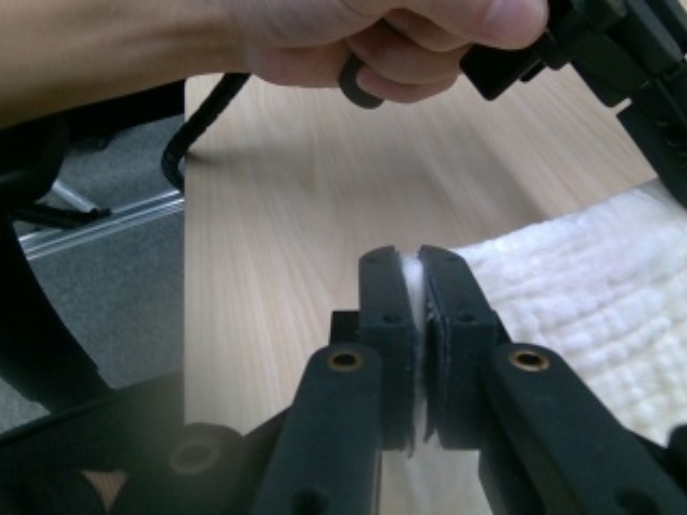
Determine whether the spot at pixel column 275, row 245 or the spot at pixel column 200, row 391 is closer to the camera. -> The spot at pixel column 200, row 391
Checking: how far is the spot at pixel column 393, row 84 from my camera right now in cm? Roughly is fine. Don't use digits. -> Eighteen centimetres
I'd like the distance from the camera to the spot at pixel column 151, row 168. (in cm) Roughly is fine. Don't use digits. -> One hundred forty-two centimetres
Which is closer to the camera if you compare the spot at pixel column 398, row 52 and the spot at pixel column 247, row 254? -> The spot at pixel column 398, row 52
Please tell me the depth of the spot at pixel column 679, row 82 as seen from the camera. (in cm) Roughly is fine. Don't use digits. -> Twelve centimetres
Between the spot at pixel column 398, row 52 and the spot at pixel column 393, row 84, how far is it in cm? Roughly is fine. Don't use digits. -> Two centimetres
